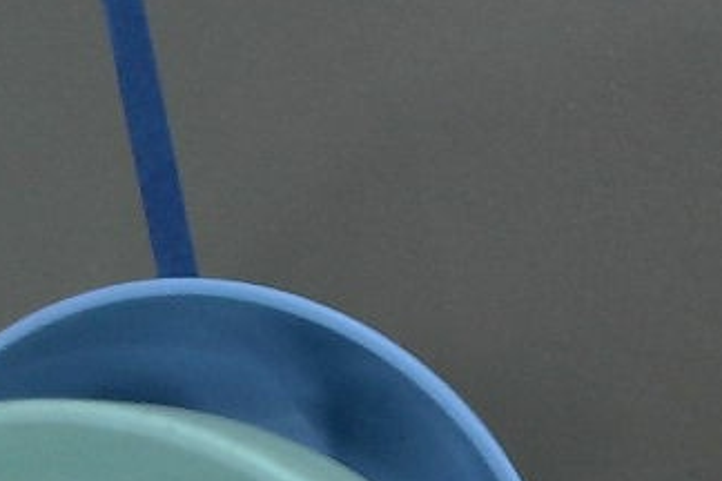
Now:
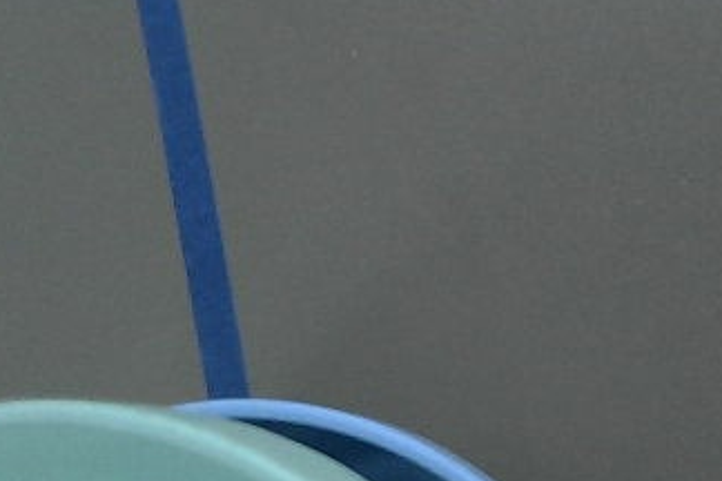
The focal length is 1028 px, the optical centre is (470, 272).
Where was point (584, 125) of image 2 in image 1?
[520, 37]
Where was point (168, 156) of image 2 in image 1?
[120, 78]
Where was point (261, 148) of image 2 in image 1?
[211, 67]
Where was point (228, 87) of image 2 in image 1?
[177, 10]
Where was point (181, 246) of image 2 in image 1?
[135, 164]
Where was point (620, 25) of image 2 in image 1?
out of view
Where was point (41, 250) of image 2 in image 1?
out of view
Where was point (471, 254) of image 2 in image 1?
[415, 164]
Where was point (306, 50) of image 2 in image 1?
out of view
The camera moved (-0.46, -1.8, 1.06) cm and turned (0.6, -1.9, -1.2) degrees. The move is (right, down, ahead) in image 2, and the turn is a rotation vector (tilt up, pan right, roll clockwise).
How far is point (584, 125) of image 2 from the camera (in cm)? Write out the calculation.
Same point in image 1: (520, 37)
Lens distortion: small
Corrected for the turn = (520, 37) rotated by (-0.6, 1.9, 1.2) degrees = (559, 49)
Disparity in y = 49 - 125 = -76 px
Pixels from centre = 49 - 272 = -223 px
Depth = (focal length * move down - pixels from centre * move ahead) / disparity = (1028 * (-1.8) - (-223) * 1.06) / (-76) = (-1850.4 - (-236.38)) / (-76) = -1614.02 / (-76) = 21.2 cm
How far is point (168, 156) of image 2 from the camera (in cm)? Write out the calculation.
Same point in image 1: (120, 78)
Lens distortion: small
Corrected for the turn = (120, 78) rotated by (-0.6, 1.9, 1.2) degrees = (162, 84)
Disparity in y = 84 - 156 = -72 px
Pixels from centre = 84 - 272 = -188 px
Depth = (focal length * move down - pixels from centre * move ahead) / disparity = (1028 * (-1.8) - (-188) * 1.06) / (-72) = (-1850.4 - (-199.28)) / (-72) = -1651.12 / (-72) = 22.9 cm
